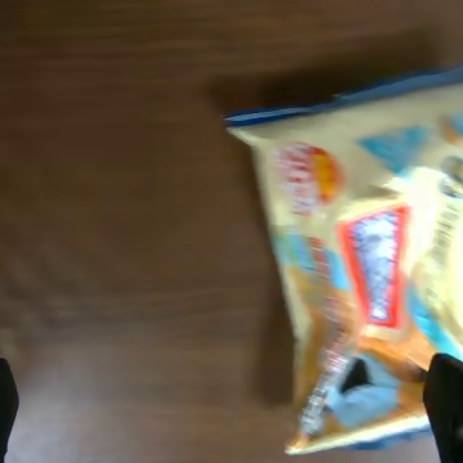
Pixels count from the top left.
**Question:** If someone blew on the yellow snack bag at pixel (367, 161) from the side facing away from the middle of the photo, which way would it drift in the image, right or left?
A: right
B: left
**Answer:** B

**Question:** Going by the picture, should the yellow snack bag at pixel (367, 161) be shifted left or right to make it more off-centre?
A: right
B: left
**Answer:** A

